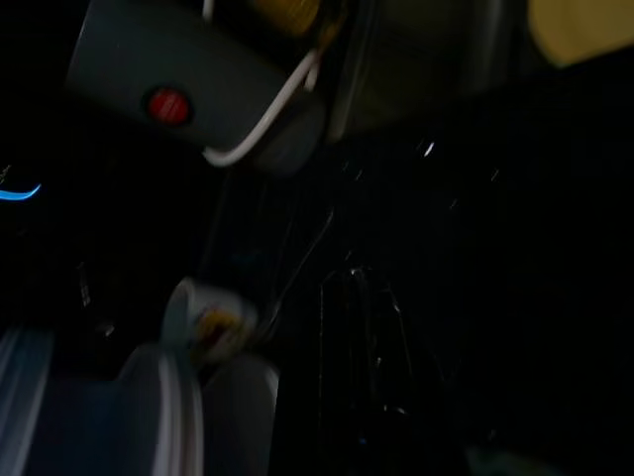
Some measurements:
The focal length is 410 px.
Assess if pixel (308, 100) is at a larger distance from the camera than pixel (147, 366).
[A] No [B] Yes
B

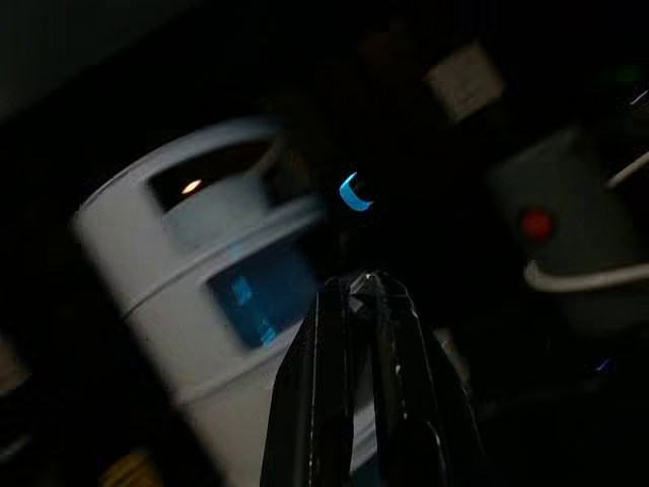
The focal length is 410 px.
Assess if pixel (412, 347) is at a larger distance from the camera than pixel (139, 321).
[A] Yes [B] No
B

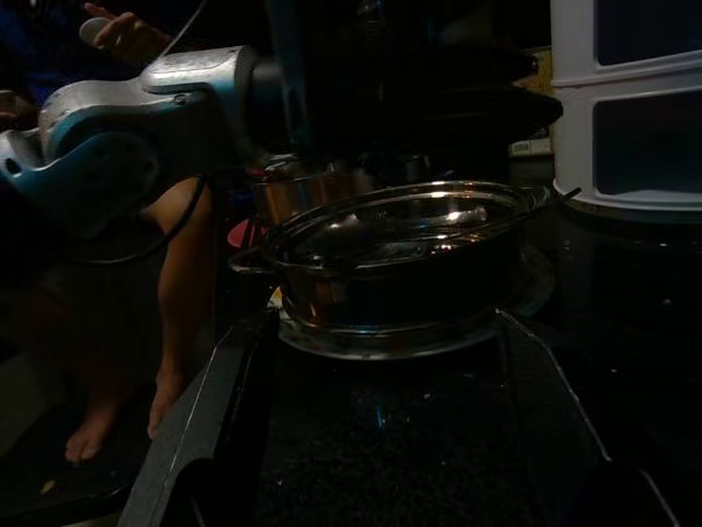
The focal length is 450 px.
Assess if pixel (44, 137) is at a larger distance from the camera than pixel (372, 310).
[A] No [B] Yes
A

